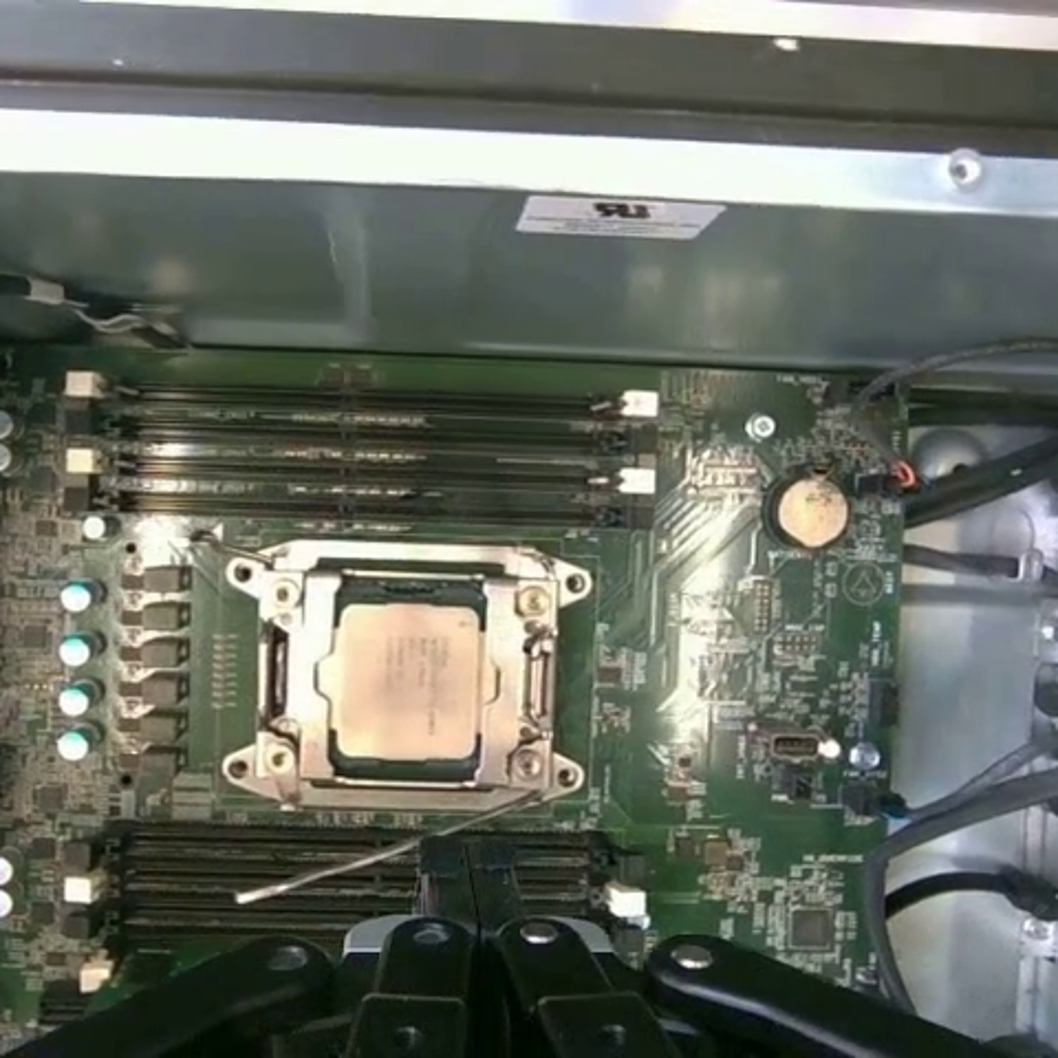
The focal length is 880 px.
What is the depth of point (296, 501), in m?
0.24
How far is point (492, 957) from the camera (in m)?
0.12
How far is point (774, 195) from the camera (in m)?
0.10
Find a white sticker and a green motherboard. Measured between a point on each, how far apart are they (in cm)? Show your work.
White sticker: pixel (549, 214), depth ≈ 13.9 cm
Green motherboard: pixel (719, 501), depth ≈ 25.0 cm
Difference in the image plane ≈ 7.8 cm
Depth difference = 25.0 - 13.9 = 11.1 cm
Straight-line distance = √(difference in the image plane² + depth difference²) = √(7.8² + 11.1²) = 13.6 cm
